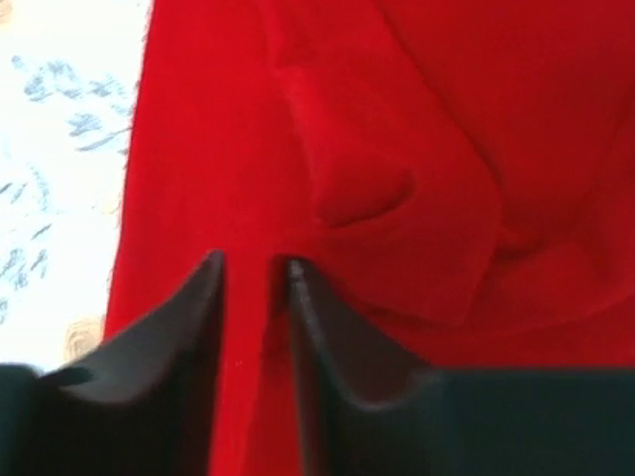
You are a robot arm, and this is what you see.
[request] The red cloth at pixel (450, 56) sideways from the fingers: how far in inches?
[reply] It comes to 2.0 inches right.
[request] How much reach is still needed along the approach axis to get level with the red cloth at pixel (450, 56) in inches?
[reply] Still 1.7 inches.
